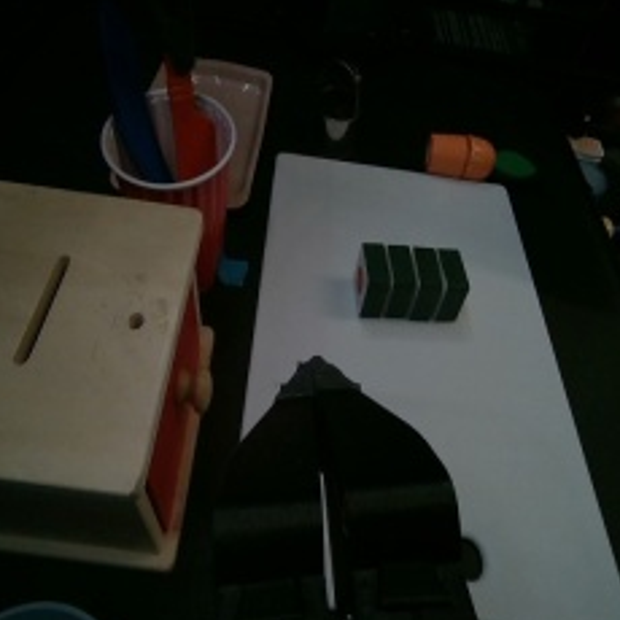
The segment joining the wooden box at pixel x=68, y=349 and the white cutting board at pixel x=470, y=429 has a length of 296 mm.
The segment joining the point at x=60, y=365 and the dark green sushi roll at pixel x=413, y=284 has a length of 271 mm.
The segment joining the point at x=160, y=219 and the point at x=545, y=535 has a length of 322 mm.
